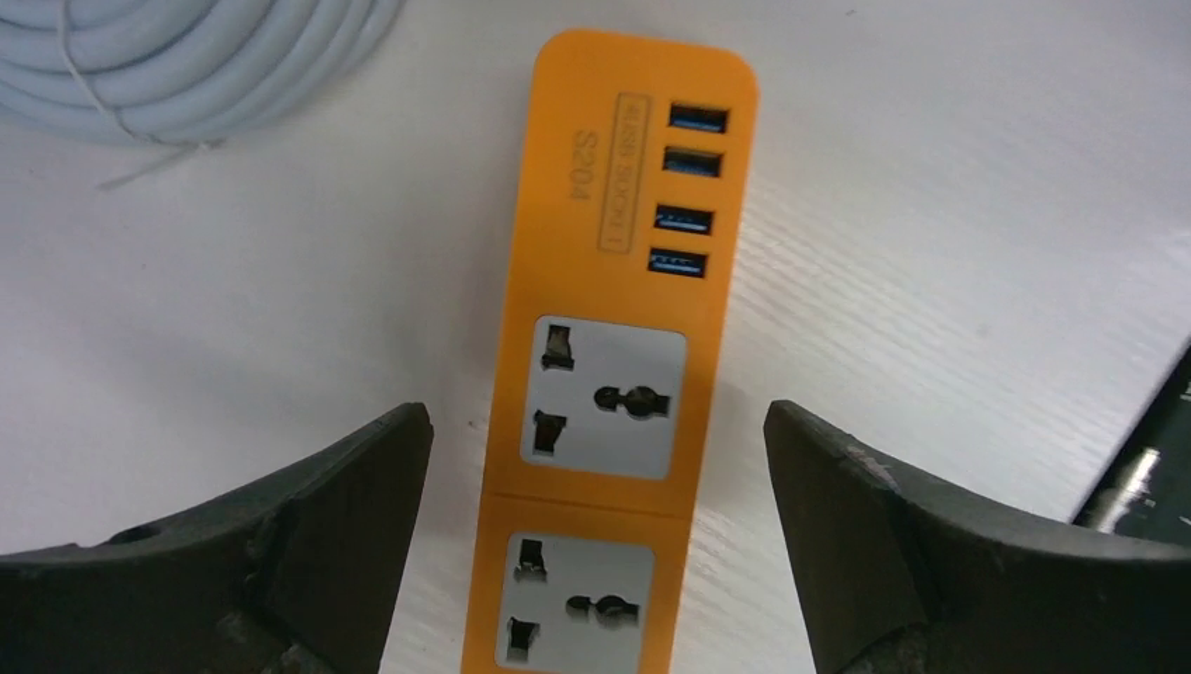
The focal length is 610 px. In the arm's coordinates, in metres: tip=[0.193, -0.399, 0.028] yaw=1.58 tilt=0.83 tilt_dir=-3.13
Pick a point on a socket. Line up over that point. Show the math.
Socket: at (606, 400)
Where the gripper would land: (597, 414)
Gap right in the image ≈ 0.002 m
Gap up in the image ≈ 0.005 m
Image right, in the arm's axes = (cos(yaw), sin(yaw)) = (cos(1.58), sin(1.58)) = (-0.009, 1.000)
Image up, in the arm's axes = (-sin(yaw), cos(yaw)) = (-1.000, -0.009)
Move = gap right · image right + gap up · image up = 0.002 · (-0.009, 1.000) + 0.005 · (-1.000, -0.009) = (-0.005, 0.002) m
Goal = tip + move = (0.193, -0.399) + (-0.005, 0.002) = (0.188, -0.397) m
Distance to move = √((-0.005)² + 0.002²) = 0.005 m
Lined up already (within 0.02 m)? 0.005 < 0.02, so yes
